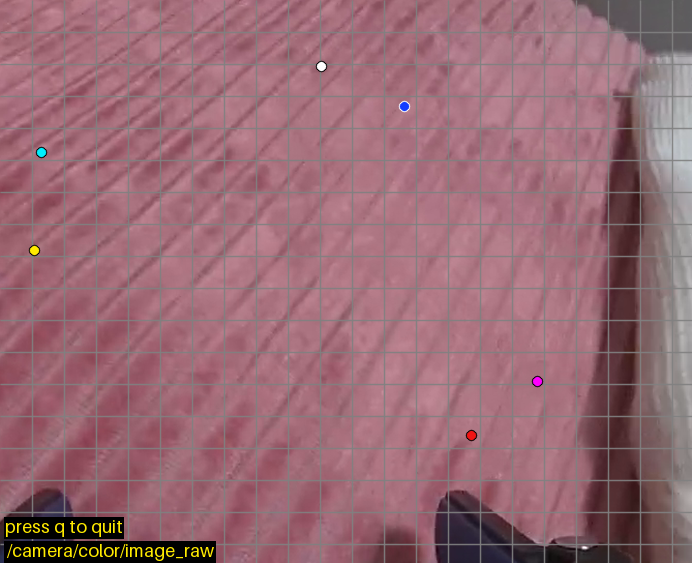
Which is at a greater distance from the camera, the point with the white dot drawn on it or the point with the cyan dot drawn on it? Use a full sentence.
Ranking the point with the white dot drawn on it and the point with the cyan dot drawn on it by depth, the farther comes out as the point with the white dot drawn on it.
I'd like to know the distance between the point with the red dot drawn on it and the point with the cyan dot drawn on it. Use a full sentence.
The direct distance between the point with the red dot drawn on it and the point with the cyan dot drawn on it works out to 13.8 cm.
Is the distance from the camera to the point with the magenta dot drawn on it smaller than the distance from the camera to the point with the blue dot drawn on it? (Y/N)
Y
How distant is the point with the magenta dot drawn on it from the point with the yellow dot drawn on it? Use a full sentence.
Going straight from the point with the yellow dot drawn on it to the point with the magenta dot drawn on it covers 13.9 cm.
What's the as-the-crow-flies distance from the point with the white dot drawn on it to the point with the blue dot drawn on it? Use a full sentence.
The point with the white dot drawn on it and the point with the blue dot drawn on it are 3.3 cm apart.
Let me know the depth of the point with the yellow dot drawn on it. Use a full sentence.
The point with the yellow dot drawn on it sits 18.1 cm from the camera.
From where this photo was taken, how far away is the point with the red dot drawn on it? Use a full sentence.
From where the picture was taken, the point with the red dot drawn on it is about 19.2 cm away.
